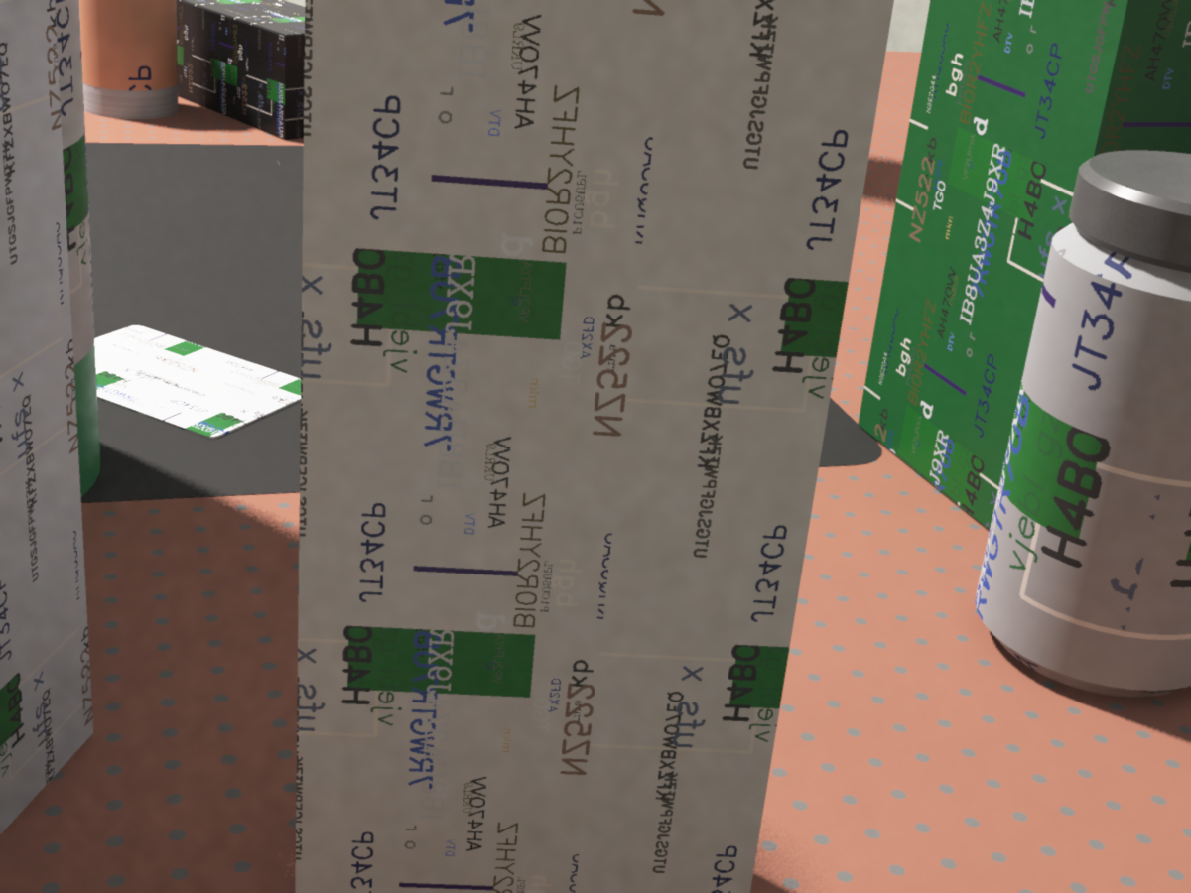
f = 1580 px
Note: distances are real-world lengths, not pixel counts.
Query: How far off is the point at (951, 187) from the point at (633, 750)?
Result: 29.1 cm
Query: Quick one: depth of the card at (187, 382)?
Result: 52.1 cm
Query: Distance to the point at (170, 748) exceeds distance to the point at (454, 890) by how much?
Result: 9.8 cm
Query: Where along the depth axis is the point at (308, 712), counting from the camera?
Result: 22.9 cm
